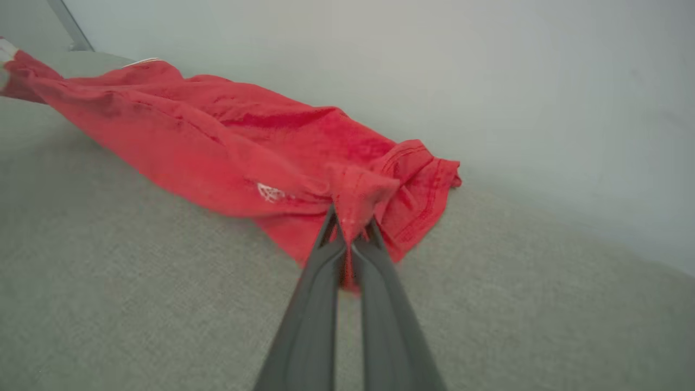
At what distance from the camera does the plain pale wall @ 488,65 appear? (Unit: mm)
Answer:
299 millimetres
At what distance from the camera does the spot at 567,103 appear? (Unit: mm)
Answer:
286 millimetres
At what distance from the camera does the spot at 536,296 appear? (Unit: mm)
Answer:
207 millimetres
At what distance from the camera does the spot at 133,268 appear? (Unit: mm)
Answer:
185 millimetres
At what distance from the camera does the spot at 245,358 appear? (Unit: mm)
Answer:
159 millimetres
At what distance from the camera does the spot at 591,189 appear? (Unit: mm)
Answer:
330 millimetres
